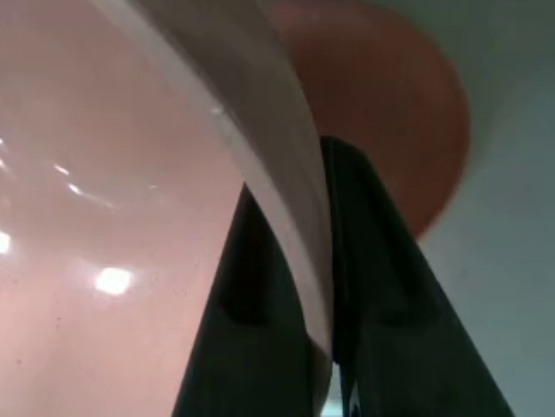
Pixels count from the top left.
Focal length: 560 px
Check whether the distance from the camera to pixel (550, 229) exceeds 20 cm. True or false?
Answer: true
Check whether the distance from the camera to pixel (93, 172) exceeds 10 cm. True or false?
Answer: true
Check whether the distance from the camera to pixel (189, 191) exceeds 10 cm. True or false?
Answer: true
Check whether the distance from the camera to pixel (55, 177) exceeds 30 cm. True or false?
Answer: false
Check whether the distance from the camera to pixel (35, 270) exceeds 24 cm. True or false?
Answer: false
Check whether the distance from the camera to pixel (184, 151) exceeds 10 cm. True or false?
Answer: true
